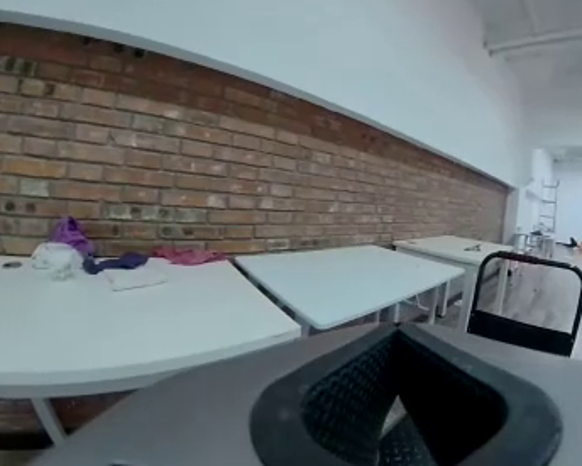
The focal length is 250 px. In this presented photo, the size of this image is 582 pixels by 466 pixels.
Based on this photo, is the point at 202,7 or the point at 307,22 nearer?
the point at 202,7

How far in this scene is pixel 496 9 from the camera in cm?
136.9

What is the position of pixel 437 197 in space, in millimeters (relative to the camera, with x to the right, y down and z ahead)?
(1128, -270, 1758)

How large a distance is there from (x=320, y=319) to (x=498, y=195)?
3.33 meters

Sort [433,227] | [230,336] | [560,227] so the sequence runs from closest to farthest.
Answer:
1. [230,336]
2. [433,227]
3. [560,227]

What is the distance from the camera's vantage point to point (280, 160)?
1.10 meters

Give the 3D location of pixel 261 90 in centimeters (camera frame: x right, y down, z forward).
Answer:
(-15.1, -56.7, 99.4)

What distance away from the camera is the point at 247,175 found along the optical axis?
105.0 centimetres

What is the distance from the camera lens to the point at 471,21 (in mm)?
1451

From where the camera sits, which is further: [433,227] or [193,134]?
[433,227]

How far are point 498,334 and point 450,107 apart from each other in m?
1.56

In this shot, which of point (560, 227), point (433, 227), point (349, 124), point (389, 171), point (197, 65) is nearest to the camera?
point (197, 65)

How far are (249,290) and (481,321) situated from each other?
104.0 cm

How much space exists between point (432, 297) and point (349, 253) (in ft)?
1.50

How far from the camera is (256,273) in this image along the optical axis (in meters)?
0.90

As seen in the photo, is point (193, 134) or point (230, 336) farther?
point (193, 134)

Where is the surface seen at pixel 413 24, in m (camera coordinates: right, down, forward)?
(0.642, -1.284, 1.132)

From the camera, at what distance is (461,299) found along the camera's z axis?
229.7 cm

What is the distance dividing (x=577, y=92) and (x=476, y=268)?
365.6cm

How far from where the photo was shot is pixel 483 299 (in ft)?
7.45

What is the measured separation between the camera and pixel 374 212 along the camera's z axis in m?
1.43

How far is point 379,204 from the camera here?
1.44 m

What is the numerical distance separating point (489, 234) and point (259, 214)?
2988mm
